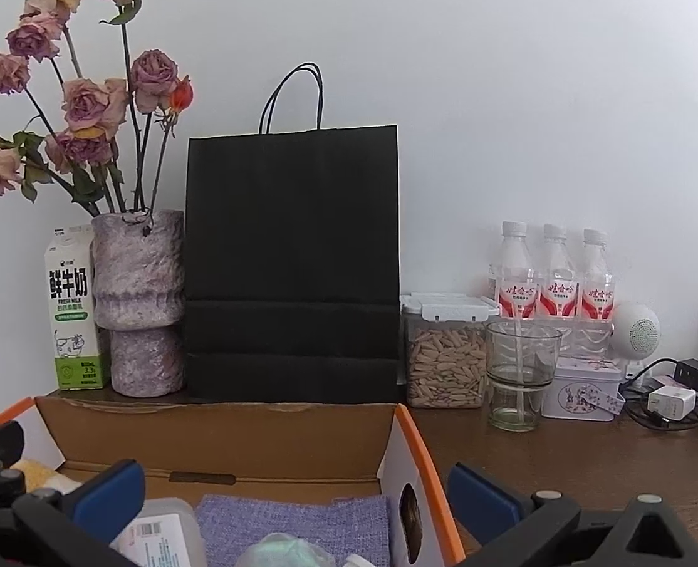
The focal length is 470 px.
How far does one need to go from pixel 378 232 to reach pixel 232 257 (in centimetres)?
17.3

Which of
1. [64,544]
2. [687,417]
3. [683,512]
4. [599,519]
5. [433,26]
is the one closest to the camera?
[64,544]

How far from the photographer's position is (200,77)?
24.48 inches

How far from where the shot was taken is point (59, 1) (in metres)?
0.412

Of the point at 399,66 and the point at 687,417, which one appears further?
the point at 399,66

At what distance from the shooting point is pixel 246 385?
1.782 feet

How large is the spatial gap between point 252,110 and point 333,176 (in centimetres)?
19.8

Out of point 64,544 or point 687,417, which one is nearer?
point 64,544

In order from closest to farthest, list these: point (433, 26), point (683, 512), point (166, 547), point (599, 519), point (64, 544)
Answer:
point (64, 544)
point (599, 519)
point (166, 547)
point (683, 512)
point (433, 26)

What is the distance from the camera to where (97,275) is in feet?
1.777

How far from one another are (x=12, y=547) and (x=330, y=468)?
1.069 ft

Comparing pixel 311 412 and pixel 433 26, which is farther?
pixel 433 26

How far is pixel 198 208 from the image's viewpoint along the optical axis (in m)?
0.537

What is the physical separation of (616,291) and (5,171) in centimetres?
84.0

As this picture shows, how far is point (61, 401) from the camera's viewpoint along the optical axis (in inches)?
13.69

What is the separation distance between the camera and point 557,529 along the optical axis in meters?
0.071

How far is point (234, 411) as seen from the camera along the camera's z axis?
35.5cm

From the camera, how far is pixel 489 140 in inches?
24.20

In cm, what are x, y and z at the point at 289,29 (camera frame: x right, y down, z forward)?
(-7.5, -37.8, 61.0)

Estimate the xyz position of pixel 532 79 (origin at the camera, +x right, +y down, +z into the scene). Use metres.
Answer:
(0.272, -0.306, 0.601)

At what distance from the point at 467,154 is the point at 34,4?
23.25 inches

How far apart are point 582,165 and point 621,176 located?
0.233 ft

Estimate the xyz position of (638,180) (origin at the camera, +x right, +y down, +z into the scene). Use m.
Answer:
(0.445, -0.174, 0.606)
